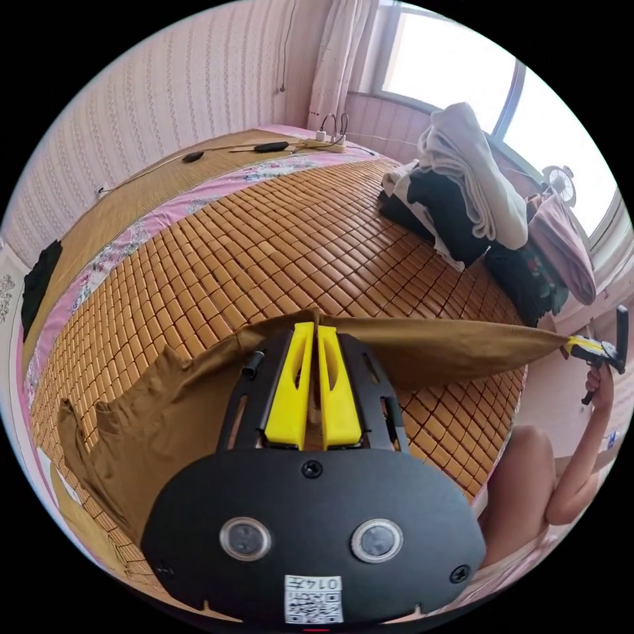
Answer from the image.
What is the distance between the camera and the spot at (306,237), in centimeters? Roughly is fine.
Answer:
Approx. 32 cm.
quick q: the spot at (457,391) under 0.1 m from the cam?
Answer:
No.
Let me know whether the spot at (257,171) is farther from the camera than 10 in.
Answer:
Yes.
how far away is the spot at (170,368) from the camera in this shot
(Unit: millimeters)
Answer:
Approx. 196 mm.
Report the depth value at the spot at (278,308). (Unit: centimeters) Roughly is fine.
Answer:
Approx. 26 cm.
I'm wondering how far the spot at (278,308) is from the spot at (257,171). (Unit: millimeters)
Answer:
Approx. 512 mm.
